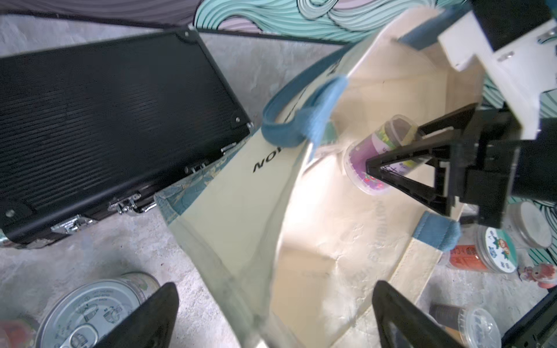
The black ribbed case located at (105, 120) and the cream canvas bag located at (316, 241): which one is farther from the gripper's fingertips?
Answer: black ribbed case
Which direction, right or left, takes the gripper farther from the purple-labelled seed jar located at (370, 153)?
Answer: left
Would a 30 centimeters advance along the gripper axis move the fingertips beyond the level of the purple-labelled seed jar located at (370, 153)? True or false?
Answer: true
In the image, going from the purple-labelled seed jar located at (370, 153) to the cream canvas bag located at (316, 241), is the direction up or down?
Answer: down
